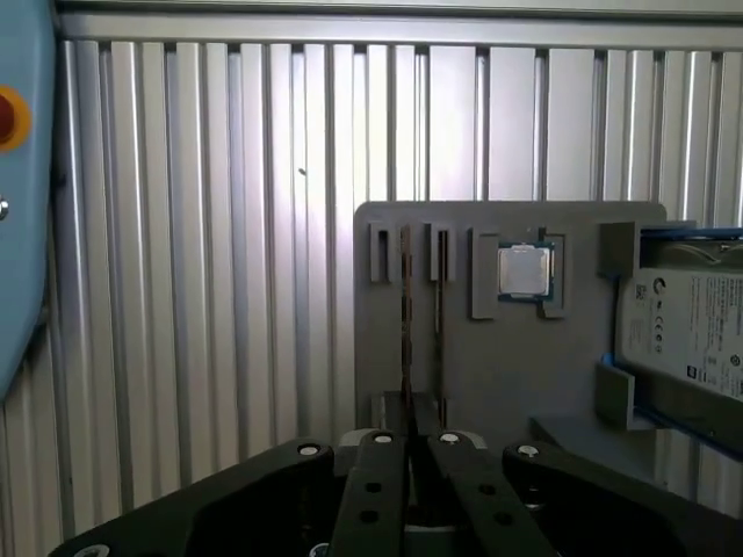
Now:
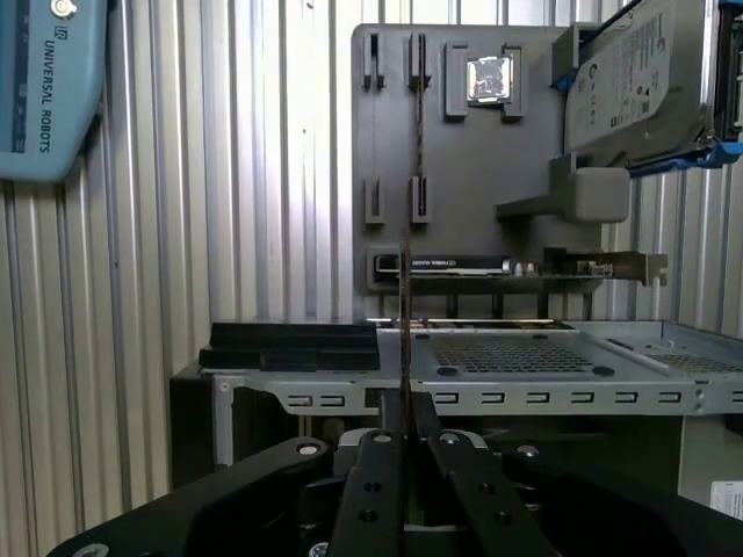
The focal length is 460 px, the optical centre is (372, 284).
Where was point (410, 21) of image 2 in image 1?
[426, 197]
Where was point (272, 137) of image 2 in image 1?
[256, 336]
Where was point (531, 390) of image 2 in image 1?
out of view
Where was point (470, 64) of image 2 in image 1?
[501, 252]
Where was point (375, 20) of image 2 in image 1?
[384, 196]
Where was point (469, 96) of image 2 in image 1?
[499, 290]
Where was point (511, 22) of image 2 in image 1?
[550, 196]
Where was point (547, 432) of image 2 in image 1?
out of view
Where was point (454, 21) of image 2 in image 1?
[480, 195]
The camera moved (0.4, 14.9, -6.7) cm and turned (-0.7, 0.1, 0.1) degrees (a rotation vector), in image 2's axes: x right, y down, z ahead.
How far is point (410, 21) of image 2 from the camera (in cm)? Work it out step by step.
Match in image 1: (426, 197)
Lens distortion: small
Corrected for the turn = (426, 197) rotated by (0.7, -0.1, -0.1) degrees = (425, 191)
Disparity in y = 191 - 21 = 170 px
Pixels from centre = 191 - 284 = -93 px
Depth = (focal length * move down - pixels from centre * move ahead) / disparity = (460 * 14.9 - (-93) * (-6.7)) / 170 = (6854 - 623.1) / 170 = 6230.9 / 170 = 36.7 cm
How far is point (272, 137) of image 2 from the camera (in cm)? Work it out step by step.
Match in image 1: (256, 336)
Lens distortion: small
Corrected for the turn = (256, 336) rotated by (0.7, -0.1, -0.1) degrees = (255, 331)
Disparity in y = 331 - 137 = 194 px
Pixels from centre = 331 - 284 = 47 px
Depth = (focal length * move down - pixels from centre * move ahead) / disparity = (460 * 14.9 - 47 * (-6.7)) / 194 = (6854 - (-314.9)) / 194 = 7168.9 / 194 = 37.0 cm
